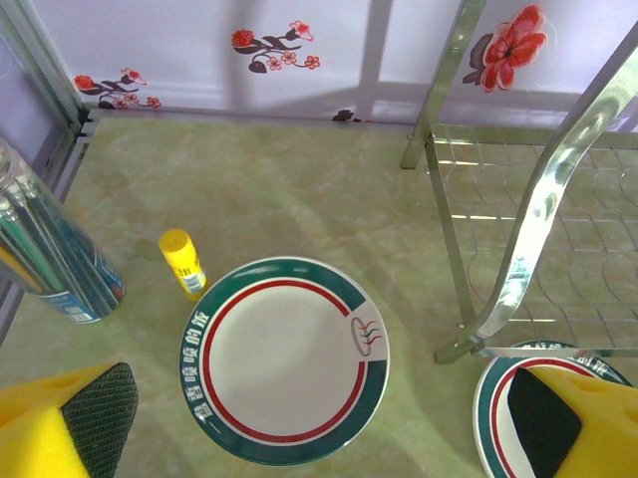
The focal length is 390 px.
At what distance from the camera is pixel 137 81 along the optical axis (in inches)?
21.42

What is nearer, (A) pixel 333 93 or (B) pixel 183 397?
(B) pixel 183 397

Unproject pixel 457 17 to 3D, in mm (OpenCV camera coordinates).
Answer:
(125, -201, 352)

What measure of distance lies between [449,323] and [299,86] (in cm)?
37.2

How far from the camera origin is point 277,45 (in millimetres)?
501

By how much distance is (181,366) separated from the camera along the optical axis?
0.360 meters

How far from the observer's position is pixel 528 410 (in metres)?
0.087

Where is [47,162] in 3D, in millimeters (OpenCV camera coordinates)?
(-371, -104, 530)

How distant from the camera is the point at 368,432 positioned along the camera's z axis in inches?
14.30

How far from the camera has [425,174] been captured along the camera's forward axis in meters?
0.535

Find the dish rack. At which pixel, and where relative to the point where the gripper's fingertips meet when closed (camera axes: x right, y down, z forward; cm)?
[538,199], offset (13.6, -5.4, 14.8)

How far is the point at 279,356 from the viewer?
1.279 feet

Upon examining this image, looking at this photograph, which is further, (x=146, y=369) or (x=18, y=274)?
(x=146, y=369)

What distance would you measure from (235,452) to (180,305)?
160mm

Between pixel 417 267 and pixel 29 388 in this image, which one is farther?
pixel 417 267

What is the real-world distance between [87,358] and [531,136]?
0.581 metres

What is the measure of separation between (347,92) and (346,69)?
3.7 centimetres

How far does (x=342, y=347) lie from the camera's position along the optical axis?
397mm
